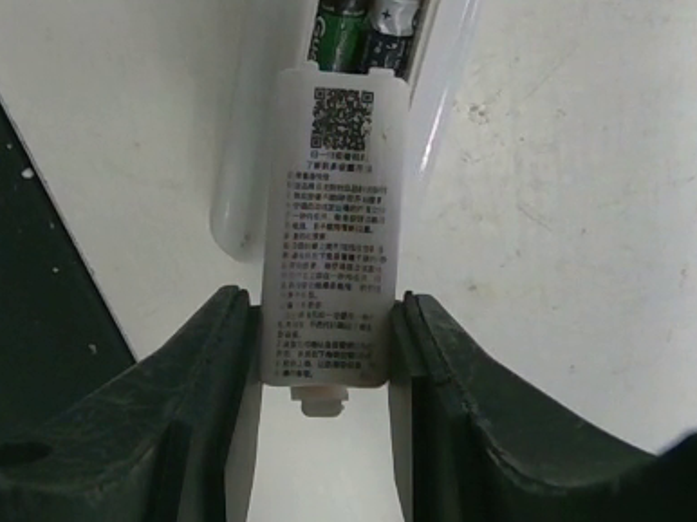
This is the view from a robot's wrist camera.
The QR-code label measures 1.0 centimetres across.
